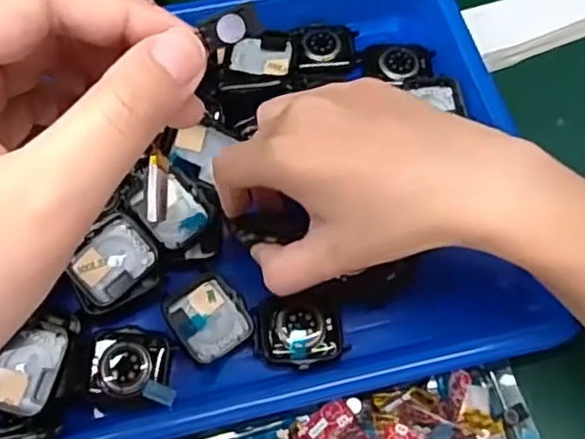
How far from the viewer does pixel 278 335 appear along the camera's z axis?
0.34 metres

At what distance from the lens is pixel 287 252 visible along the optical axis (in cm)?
29.7

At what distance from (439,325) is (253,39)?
0.20 meters

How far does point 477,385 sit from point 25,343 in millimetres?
226

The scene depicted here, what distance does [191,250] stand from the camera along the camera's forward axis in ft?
1.15

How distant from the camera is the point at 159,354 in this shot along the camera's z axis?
0.32 metres

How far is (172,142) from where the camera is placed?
36.0 cm

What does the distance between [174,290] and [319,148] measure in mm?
122

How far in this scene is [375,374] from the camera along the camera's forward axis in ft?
1.12

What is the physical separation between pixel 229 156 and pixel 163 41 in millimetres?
140

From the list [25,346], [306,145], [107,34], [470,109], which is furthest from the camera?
[470,109]

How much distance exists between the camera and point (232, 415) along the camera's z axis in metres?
0.33

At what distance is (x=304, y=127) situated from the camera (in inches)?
10.71

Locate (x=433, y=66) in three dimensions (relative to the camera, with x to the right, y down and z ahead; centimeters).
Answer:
(8.8, -9.6, 41.5)

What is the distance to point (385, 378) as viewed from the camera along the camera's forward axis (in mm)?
342

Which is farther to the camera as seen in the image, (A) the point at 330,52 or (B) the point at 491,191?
(A) the point at 330,52

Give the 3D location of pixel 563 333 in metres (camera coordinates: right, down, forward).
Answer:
(0.135, 0.057, 0.339)

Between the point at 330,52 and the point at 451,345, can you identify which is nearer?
the point at 451,345

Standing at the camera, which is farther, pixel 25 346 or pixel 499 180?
pixel 25 346

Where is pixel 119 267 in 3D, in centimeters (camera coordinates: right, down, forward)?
(-8.8, 2.4, 33.2)

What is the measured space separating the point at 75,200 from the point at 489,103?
0.30m

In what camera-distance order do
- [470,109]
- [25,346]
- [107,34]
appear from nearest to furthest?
[107,34] → [25,346] → [470,109]
